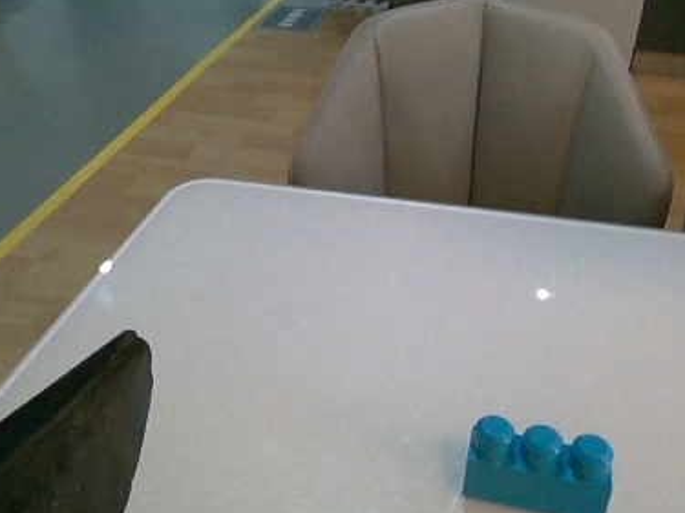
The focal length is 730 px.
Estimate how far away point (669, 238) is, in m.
0.82
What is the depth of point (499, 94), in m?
0.88
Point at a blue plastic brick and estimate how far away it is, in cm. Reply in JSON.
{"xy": [528, 471], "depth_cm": 46.5}
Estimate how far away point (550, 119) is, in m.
0.87
